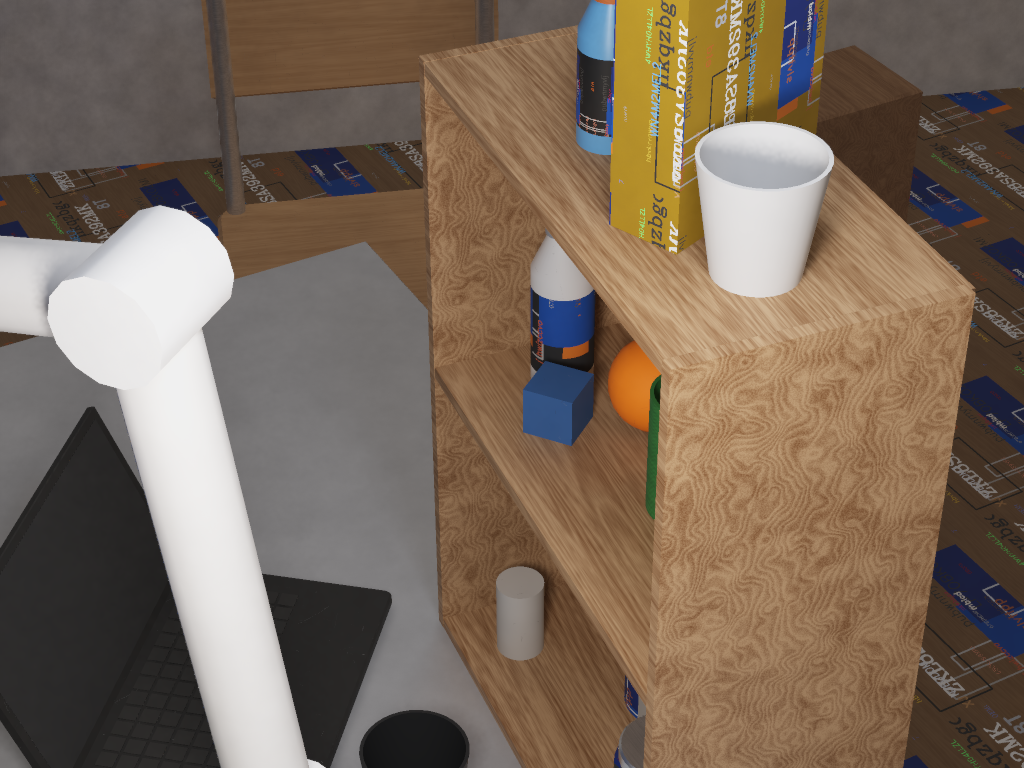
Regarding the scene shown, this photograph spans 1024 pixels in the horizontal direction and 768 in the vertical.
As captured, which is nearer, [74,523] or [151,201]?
[74,523]

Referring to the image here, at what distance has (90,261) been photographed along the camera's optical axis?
121.2cm

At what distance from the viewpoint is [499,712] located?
6.058ft

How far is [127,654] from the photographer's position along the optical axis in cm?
189.0

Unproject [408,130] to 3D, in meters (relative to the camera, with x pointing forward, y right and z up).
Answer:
(4.181, -0.209, 0.511)

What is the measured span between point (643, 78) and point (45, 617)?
2.557 ft

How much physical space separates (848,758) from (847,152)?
1.671 meters

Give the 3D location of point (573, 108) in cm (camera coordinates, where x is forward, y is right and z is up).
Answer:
(154.0, 4.6, 20.5)

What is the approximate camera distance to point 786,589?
1.431 metres

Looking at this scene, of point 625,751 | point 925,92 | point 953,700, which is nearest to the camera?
point 625,751

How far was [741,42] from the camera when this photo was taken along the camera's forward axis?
1.334 metres

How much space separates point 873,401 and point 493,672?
25.08 inches

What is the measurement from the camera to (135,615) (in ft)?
6.279

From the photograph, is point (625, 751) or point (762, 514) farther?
point (625, 751)

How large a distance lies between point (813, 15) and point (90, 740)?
90.4cm

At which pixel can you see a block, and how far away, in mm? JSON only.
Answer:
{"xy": [558, 403], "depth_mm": 1665}

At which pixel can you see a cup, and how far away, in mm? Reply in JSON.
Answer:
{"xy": [756, 220], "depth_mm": 1292}

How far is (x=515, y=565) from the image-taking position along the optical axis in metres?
1.943

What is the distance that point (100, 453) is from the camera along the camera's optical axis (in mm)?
1911
